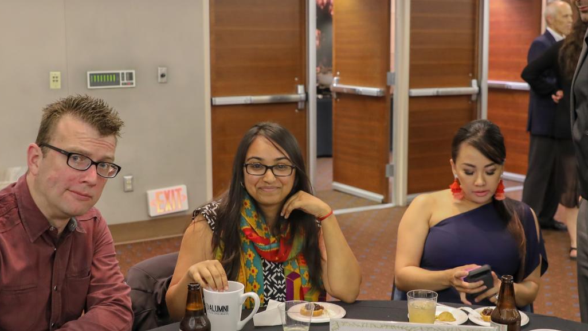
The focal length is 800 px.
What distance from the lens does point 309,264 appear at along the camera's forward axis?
2439 mm

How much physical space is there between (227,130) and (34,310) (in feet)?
15.0

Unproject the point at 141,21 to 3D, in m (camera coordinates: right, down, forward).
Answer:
(-1.08, -1.03, 5.84)

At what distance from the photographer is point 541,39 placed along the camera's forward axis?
18.5 feet

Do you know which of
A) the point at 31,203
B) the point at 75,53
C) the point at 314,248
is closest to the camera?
the point at 31,203

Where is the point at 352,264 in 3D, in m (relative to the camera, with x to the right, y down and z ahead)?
(0.18, 0.30, 2.39)

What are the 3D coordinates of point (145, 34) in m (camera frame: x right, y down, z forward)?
(-1.06, -0.95, 5.87)

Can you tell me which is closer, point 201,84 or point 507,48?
point 201,84

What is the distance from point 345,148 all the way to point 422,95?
995 mm

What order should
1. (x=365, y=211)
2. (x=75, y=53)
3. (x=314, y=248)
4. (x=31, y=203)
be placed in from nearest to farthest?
1. (x=31, y=203)
2. (x=314, y=248)
3. (x=75, y=53)
4. (x=365, y=211)

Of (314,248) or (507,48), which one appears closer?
(314,248)

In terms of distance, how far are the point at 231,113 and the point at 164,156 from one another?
0.68 metres

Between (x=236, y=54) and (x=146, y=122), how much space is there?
931 millimetres

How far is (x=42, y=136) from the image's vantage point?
73.8 inches

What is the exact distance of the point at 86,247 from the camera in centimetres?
199

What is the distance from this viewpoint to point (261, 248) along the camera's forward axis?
2.43 meters

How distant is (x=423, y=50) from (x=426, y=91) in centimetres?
37

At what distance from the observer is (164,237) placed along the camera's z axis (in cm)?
615

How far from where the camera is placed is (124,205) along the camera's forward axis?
592cm

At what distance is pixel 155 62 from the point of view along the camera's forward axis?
19.5 ft

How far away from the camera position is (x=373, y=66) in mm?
7188

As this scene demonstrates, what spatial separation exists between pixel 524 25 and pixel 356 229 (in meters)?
3.12

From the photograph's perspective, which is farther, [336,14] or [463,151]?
[336,14]
